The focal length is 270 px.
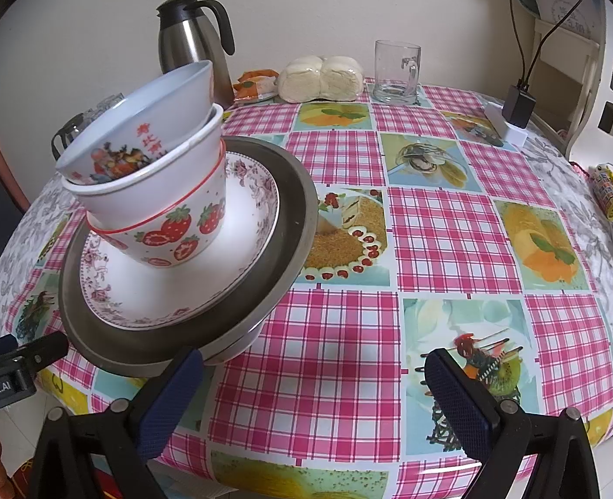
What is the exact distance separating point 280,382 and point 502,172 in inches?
14.14

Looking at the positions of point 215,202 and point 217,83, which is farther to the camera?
point 217,83

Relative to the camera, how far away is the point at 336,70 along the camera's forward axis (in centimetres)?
37.2

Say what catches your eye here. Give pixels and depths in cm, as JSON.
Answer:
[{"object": "table", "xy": [437, 233], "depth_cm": 22.4}]

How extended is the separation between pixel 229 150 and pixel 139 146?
0.471ft

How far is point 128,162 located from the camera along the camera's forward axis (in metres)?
0.101

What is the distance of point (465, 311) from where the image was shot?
176 mm

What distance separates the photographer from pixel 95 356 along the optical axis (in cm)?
11.8

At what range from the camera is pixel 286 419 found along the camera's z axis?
14.1cm

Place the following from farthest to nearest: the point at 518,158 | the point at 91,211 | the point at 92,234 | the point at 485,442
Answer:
the point at 518,158 > the point at 92,234 > the point at 91,211 > the point at 485,442

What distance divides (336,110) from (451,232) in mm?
278

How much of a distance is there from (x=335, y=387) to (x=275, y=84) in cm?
50.3

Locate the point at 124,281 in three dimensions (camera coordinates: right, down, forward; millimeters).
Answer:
(-148, 23, 179)

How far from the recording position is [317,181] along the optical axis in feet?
0.919

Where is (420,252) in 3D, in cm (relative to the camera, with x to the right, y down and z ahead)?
(9.7, 0.2, 21.3)

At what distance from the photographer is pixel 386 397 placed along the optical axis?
0.146m

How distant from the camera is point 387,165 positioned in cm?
29.1

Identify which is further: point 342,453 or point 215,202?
point 215,202
